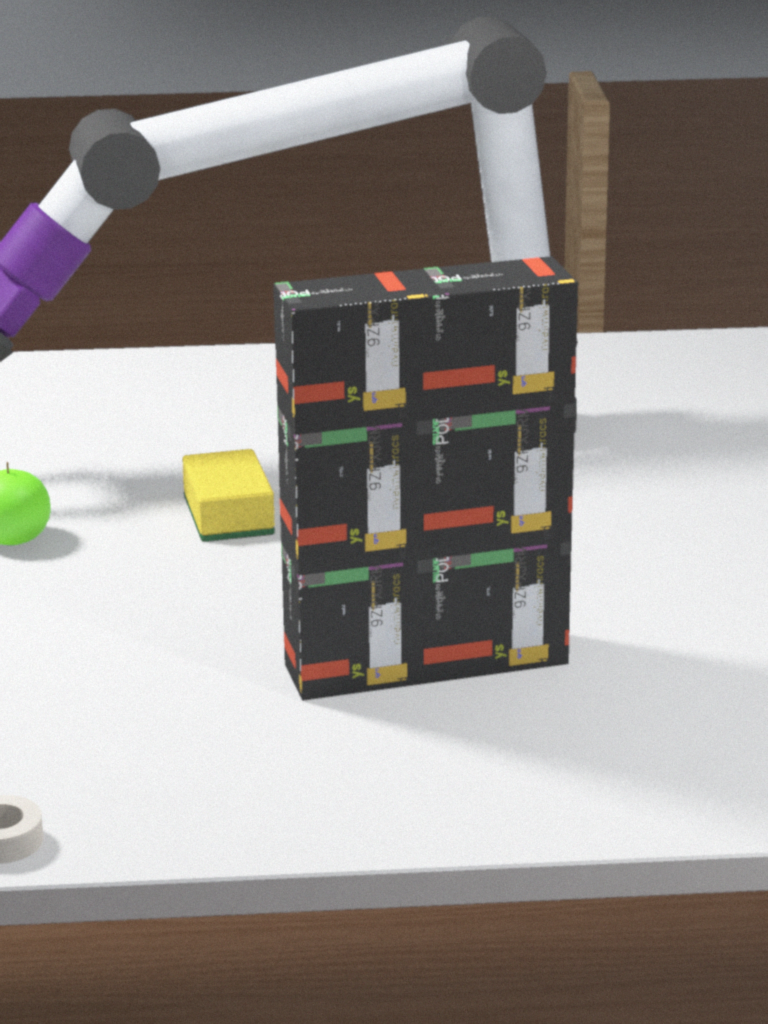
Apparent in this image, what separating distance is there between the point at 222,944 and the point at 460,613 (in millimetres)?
1262

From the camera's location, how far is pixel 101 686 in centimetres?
189.2

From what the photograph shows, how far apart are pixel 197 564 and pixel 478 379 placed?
0.378 m

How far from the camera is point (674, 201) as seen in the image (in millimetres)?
5554

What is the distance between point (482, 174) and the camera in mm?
2199

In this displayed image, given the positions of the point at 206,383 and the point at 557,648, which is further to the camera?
the point at 206,383

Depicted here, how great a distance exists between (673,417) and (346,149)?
3675mm

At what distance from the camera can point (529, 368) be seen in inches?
71.06

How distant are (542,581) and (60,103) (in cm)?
462.9

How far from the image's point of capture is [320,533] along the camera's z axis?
1.816 meters

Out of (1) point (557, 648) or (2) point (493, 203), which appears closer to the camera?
(1) point (557, 648)

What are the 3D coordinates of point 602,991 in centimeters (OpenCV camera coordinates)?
(25.1, 55.1, 293.8)

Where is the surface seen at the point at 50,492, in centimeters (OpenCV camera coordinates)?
(-28.8, -1.7, 220.6)

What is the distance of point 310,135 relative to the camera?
2.143m

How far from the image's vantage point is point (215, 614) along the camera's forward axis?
199.5 cm

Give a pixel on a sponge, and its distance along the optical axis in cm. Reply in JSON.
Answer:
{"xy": [228, 495], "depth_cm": 210.3}

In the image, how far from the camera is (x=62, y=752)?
180.5 cm
